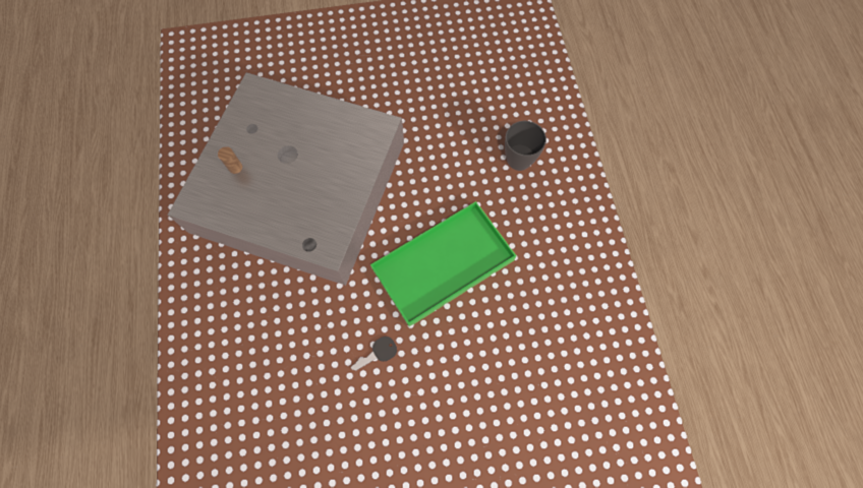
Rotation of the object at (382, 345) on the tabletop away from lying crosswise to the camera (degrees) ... 31
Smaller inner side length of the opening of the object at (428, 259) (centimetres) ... 7.8
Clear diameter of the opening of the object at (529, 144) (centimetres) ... 4.5
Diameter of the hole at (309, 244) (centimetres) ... 1.6
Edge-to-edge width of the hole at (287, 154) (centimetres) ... 2.3
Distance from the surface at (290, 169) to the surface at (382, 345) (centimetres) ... 22.3
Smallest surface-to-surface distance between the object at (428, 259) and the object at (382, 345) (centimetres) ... 2.3
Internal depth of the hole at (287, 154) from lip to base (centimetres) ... 1.3
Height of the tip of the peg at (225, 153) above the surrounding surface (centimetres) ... 3.2
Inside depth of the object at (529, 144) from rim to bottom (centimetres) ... 4.3
